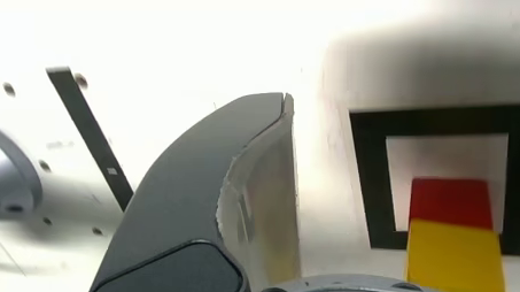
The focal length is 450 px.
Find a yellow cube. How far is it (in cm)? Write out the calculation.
Location: (455, 259)
Opposite edges: (408, 253), (501, 266)
Size in pixels = √((501 − 408)² + (266 − 253)²) = 94 px
Actual size ≈ 4.0 cm
Depth = focal length × actual size ÷ size in pixels = 450 × 4.0 ÷ 94 = 19.1 cm
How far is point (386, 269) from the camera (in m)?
0.306
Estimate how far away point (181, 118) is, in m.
0.278
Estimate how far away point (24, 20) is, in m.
0.267
